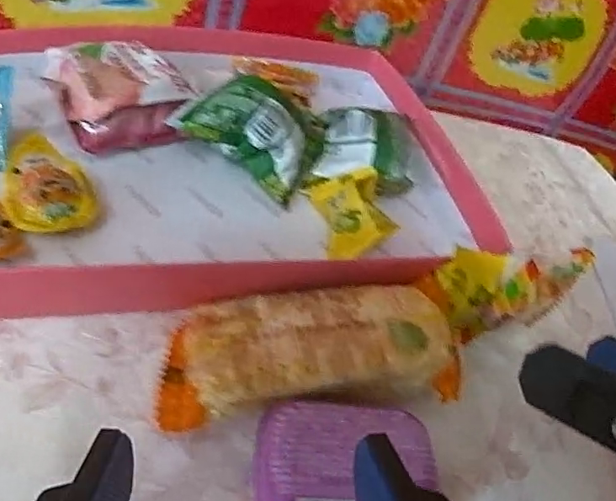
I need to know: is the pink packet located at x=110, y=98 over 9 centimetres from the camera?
Yes
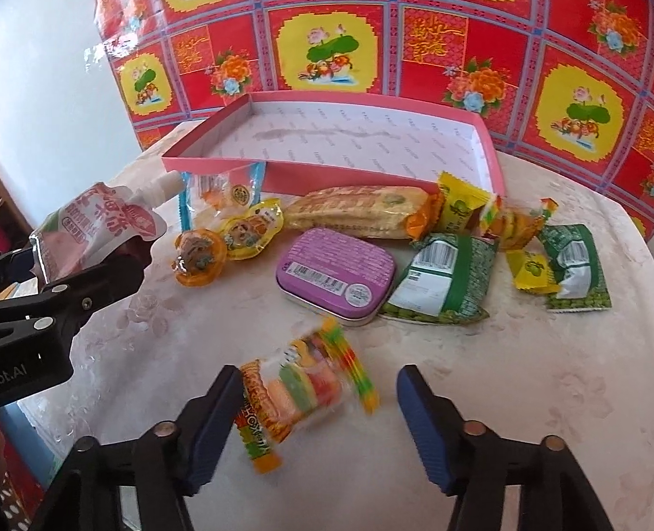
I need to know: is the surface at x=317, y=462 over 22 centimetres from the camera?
No
